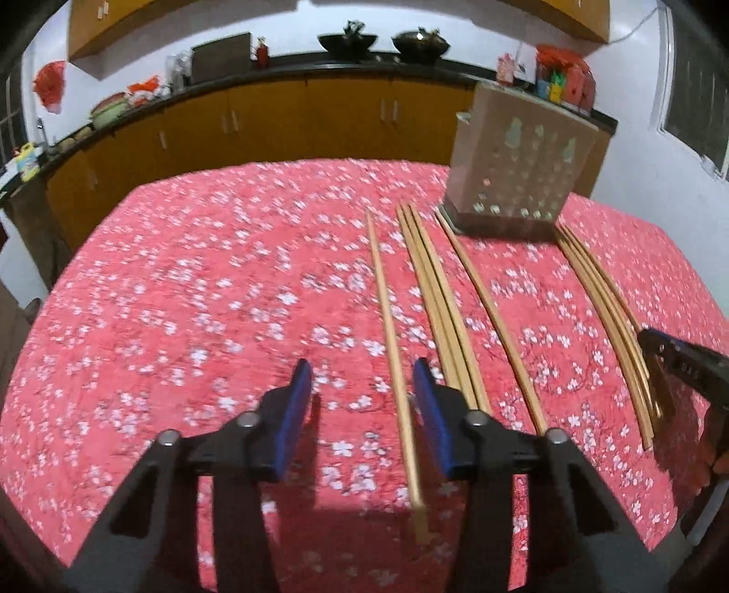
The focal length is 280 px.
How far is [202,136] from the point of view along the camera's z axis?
103.6 centimetres

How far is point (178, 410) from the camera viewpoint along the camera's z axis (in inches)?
4.96

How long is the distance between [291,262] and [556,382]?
0.212 metres

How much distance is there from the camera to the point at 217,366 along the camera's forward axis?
148 mm

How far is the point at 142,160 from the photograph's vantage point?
102.7 cm

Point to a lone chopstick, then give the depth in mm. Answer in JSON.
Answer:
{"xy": [387, 319], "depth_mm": 174}

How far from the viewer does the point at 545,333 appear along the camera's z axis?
0.173 m

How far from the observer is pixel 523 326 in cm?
17.7

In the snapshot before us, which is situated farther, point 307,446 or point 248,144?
point 248,144

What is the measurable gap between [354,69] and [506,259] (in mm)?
1187

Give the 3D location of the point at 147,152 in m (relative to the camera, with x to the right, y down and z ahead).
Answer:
(-1.146, -0.773, 1.005)

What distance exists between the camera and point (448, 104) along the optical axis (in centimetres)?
105.1

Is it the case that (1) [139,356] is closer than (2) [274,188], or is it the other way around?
(1) [139,356]

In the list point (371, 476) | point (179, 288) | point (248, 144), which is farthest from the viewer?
point (248, 144)

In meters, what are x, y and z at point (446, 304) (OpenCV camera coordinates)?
(0.057, 0.005, 0.188)

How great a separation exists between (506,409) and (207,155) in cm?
152.5

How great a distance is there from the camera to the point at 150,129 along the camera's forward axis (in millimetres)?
921

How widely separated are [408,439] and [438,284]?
11.6 cm
